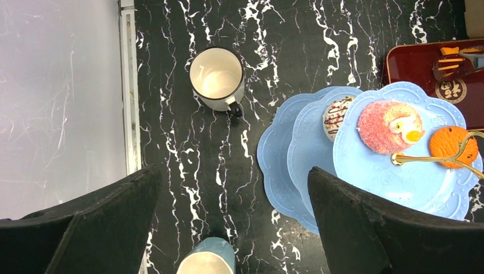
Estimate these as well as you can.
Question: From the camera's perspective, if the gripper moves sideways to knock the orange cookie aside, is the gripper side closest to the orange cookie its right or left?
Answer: right

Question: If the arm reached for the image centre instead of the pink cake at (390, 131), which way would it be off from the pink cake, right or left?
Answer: left

